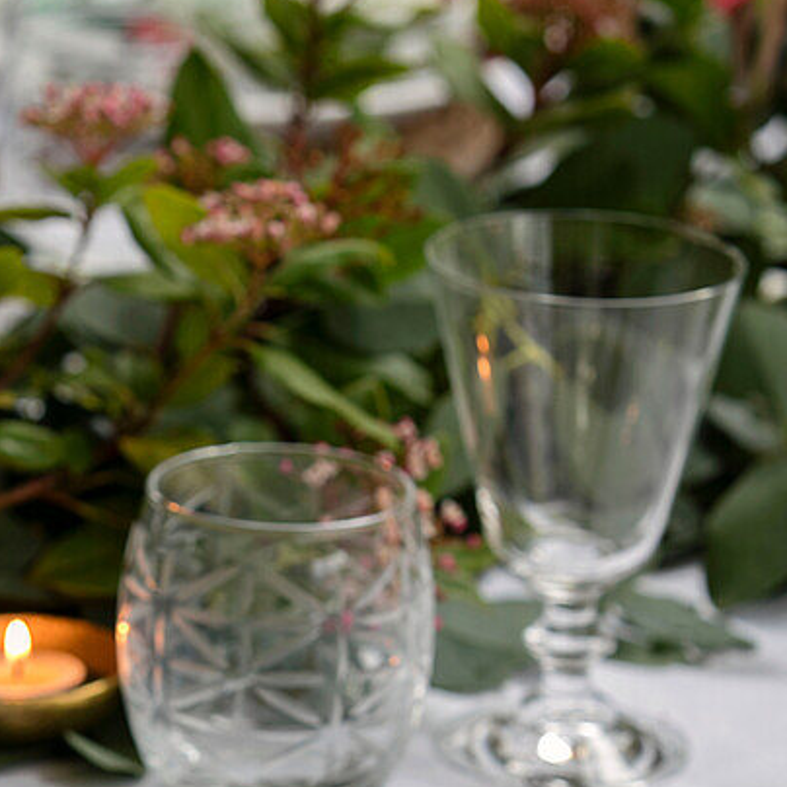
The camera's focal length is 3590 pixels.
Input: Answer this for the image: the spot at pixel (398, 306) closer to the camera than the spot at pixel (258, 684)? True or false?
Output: false
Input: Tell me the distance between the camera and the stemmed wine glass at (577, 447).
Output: around 41.9 inches
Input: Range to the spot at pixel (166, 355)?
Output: around 44.9 inches
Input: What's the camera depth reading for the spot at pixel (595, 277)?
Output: around 43.6 inches
